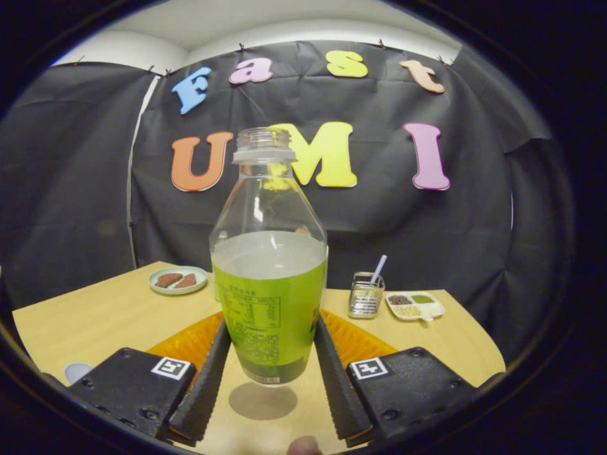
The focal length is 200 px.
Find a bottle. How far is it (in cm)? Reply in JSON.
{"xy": [267, 236], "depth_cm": 9.2}
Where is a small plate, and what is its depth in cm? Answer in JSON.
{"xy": [183, 269], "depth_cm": 69.6}
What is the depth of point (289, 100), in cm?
64.7
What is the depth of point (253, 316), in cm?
9.6
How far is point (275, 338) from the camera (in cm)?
10.0
